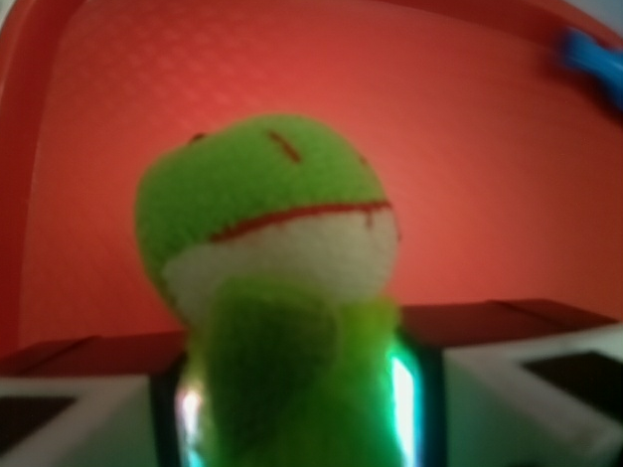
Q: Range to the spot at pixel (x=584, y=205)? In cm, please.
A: roughly 13.8 cm
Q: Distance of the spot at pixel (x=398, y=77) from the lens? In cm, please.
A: roughly 12.6 cm
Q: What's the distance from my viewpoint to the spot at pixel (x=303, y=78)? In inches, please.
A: roughly 4.7 in
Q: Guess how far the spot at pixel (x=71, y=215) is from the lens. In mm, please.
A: roughly 109 mm
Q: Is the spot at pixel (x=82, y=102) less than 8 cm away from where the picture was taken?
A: no
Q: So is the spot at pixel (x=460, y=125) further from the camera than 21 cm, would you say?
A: no
